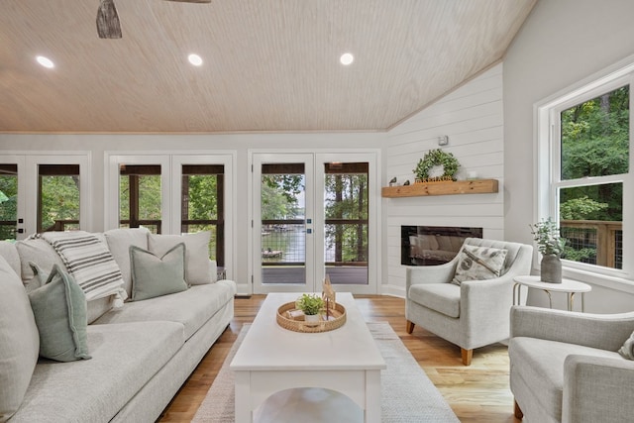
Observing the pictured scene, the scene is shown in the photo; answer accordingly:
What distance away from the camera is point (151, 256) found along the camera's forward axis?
7.85ft

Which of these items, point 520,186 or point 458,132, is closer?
point 520,186

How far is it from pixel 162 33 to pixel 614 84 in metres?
3.67

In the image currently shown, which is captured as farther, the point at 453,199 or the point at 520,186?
the point at 453,199

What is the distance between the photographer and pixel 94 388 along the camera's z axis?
1146mm

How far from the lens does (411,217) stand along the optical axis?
3881 millimetres

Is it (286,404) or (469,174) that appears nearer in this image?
(286,404)

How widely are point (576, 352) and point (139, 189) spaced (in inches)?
192

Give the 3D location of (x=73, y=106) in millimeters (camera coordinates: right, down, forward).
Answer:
(-3058, -1320, 3736)

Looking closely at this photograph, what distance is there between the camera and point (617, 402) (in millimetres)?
1009

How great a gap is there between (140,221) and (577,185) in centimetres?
499

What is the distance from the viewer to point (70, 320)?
4.29 feet

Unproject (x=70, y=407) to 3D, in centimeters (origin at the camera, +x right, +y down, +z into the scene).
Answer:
(-86, 69, 104)

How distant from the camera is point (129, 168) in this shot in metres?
4.28

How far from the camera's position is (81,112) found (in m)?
3.83

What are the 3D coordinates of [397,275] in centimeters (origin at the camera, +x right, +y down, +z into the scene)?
(110, 88, 404)

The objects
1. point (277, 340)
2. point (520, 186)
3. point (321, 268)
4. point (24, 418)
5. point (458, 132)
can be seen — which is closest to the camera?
point (24, 418)

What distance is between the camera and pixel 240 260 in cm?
421

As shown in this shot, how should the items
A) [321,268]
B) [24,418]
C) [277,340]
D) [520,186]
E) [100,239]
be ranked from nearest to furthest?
1. [24,418]
2. [277,340]
3. [100,239]
4. [520,186]
5. [321,268]

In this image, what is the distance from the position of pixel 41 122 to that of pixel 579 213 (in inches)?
244

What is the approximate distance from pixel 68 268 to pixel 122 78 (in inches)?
98.2

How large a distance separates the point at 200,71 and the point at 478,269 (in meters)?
3.40

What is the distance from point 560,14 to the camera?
93.1 inches
